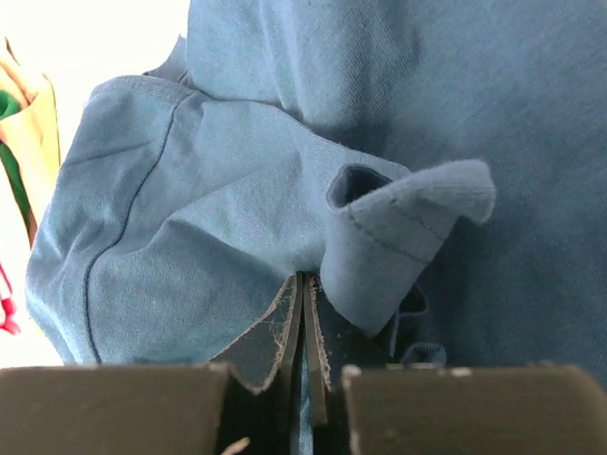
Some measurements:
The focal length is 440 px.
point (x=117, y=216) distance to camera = 0.17m
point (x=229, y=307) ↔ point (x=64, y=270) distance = 0.08m
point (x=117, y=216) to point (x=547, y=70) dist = 0.15m
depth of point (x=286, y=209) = 0.13m
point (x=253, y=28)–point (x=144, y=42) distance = 0.11m
